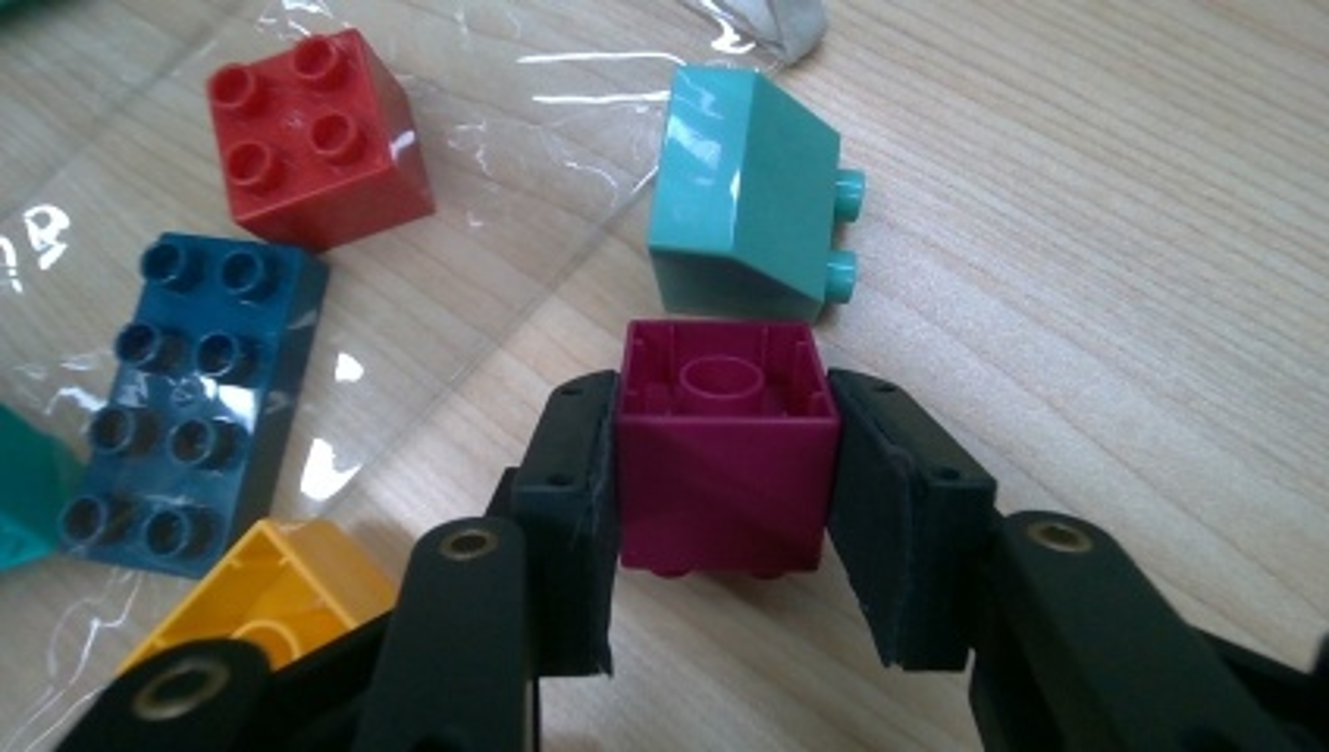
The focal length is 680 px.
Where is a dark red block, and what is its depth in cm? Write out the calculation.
Pixel: (324, 177)
Edges: (225, 173), (409, 112)
Span in pixels = √((409 - 225)² + (173 - 112)²) = 194 px
Actual span ≈ 3.6 cm
Depth = focal length × actual span / span in pixels = 680 × 3.6 / 194 = 12.6 cm
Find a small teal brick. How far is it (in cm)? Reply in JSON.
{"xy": [753, 186], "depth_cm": 10.5}
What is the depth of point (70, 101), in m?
0.154
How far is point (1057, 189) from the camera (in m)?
0.130
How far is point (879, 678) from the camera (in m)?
0.115
